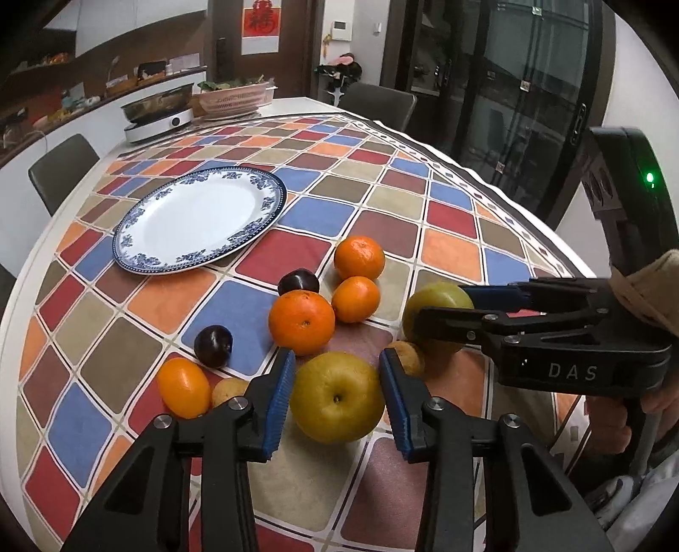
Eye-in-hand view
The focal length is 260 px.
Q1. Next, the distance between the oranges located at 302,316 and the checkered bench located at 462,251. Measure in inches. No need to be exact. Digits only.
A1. 8

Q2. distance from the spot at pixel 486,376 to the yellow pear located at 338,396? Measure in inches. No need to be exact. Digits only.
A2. 5

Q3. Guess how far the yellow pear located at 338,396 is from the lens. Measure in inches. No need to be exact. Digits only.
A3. 4

